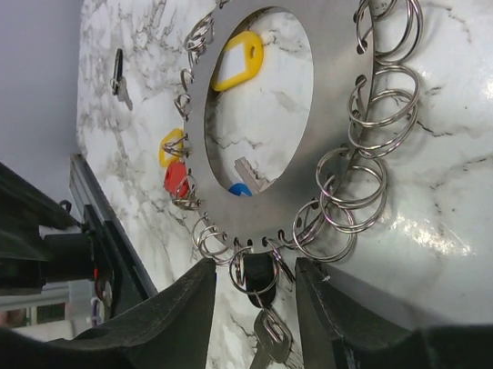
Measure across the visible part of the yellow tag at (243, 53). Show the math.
Actual size ≈ 3.0 cm
Edges: (230, 87), (252, 31)
Size in the image = √((252 − 230)² + (87 − 31)²) = 60 px
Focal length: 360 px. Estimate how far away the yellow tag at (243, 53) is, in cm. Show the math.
Distance from the camera = focal length × actual size ÷ size in the image = 360 × 3.0 ÷ 60 = 18.0 cm
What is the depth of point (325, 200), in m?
0.132
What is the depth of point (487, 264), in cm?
9.4
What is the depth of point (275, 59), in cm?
16.5
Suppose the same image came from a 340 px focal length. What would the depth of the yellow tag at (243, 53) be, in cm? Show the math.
Distance from the camera = focal length × actual size ÷ size in the image = 340 × 3.0 ÷ 60 = 17.0 cm
